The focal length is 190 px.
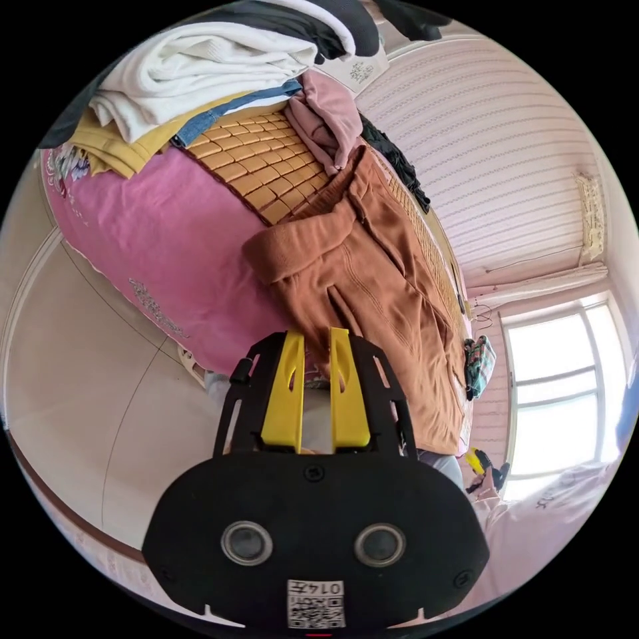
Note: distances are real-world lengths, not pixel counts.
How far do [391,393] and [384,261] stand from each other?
0.237m

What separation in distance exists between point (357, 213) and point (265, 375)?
0.258 m

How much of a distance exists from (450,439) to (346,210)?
78.0 centimetres

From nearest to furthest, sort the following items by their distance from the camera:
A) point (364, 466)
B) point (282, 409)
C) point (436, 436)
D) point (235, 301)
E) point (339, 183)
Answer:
point (364, 466) < point (282, 409) < point (235, 301) < point (339, 183) < point (436, 436)

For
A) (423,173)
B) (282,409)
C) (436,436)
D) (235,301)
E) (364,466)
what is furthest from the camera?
(423,173)

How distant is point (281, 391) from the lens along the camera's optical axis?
78 mm

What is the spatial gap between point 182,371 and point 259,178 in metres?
0.565

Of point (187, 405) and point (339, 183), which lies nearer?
point (339, 183)

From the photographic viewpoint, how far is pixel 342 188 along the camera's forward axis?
0.251 m

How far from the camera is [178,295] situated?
5.65 inches

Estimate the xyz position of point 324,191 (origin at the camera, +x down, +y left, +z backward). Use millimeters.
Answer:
(-198, -5, -235)

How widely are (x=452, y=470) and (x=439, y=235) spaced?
143.4 centimetres

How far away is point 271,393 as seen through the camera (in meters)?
0.076

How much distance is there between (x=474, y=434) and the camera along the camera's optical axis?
4.182 feet

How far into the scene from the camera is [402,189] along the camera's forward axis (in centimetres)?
67.0

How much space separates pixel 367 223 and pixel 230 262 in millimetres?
205

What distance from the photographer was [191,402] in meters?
0.474

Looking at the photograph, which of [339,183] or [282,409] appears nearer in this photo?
[282,409]

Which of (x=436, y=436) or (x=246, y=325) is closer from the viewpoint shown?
(x=246, y=325)

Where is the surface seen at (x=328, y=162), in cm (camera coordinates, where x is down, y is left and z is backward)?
(-28.2, -1.2, -25.0)

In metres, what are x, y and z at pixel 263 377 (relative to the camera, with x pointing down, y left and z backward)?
(0.024, 0.027, -0.083)

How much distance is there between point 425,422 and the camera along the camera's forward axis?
0.367 metres

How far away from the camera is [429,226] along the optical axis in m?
0.934
